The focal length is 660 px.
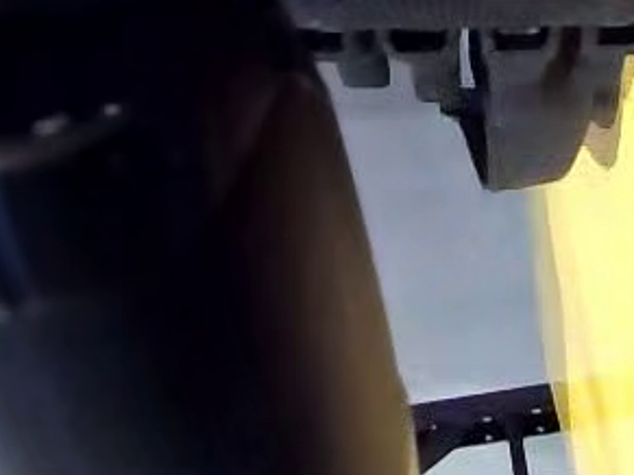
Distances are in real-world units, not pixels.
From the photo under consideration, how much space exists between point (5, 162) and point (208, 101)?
0.58 inches

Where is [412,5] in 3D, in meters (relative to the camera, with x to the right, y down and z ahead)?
(0.010, -0.025, 0.069)

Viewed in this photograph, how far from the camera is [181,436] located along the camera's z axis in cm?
5.5

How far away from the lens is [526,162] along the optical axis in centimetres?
15.5

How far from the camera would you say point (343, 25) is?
0.244ft

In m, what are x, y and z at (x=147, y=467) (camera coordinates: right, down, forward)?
(-0.013, 0.017, 0.056)

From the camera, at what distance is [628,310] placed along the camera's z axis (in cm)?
19.4

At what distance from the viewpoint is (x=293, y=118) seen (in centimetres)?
6.1

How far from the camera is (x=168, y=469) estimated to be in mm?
56

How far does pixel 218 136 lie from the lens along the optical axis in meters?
0.054

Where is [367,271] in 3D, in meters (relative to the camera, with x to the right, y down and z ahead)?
(0.006, 0.004, 0.073)

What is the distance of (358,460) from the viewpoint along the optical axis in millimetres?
69

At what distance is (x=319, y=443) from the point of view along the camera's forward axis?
0.212 feet
